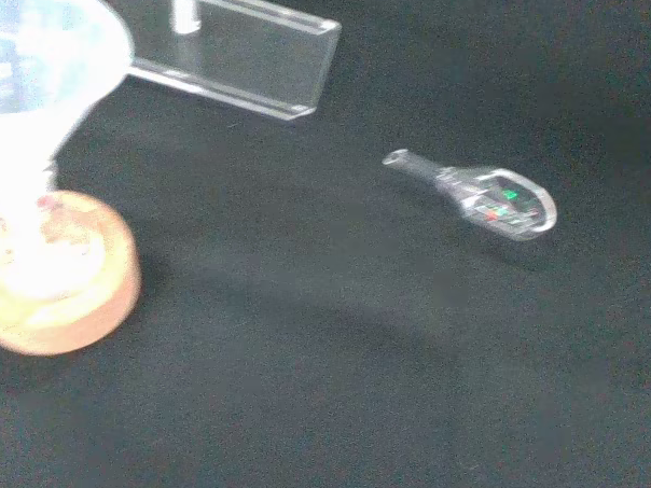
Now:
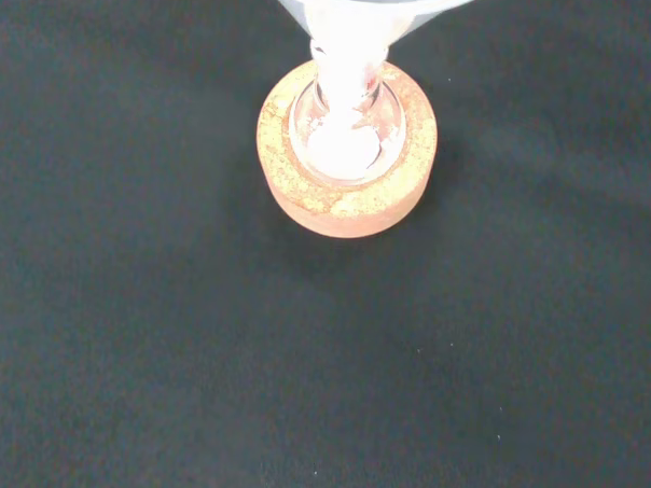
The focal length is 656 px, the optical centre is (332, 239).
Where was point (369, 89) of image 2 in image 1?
[43, 207]
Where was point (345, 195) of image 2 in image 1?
[40, 309]
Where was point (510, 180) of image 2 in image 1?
[210, 292]
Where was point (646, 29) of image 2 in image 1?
[318, 172]
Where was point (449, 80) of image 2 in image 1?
[158, 214]
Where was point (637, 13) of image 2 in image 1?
[311, 160]
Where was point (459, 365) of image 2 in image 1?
[160, 461]
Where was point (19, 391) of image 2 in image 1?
out of view
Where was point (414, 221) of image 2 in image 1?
[122, 334]
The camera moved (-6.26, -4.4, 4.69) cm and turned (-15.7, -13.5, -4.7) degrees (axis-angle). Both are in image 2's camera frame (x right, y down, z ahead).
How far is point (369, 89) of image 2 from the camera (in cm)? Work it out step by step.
In image 1: (43, 207)
Lens distortion: small
With the camera's turn undone = (43, 207) rotated by (15.7, 13.5, 4.7) degrees = (214, 11)
Shift in x = 214 - 369 = -155 px
Pixels from centre = 214 - 332 = -118 px
Depth = (focal length * move right - pixels from centre * move ahead) / shift = (656 * (-6.26) - (-118) * 4.69) / (-155) = (-4106.56 - (-553.42)) / (-155) = -3553.14 / (-155) = 22.9 cm
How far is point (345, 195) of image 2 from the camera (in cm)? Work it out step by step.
In image 1: (40, 309)
Lens distortion: small
With the camera's turn undone = (40, 309) rotated by (15.7, 13.5, 4.7) degrees = (211, 112)
Shift in x = 211 - 345 = -134 px
Pixels from centre = 211 - 332 = -121 px
Depth = (focal length * move right - pixels from centre * move ahead) / shift = (656 * (-6.26) - (-121) * 4.69) / (-134) = (-4106.56 - (-567.49)) / (-134) = -3539.07 / (-134) = 26.4 cm
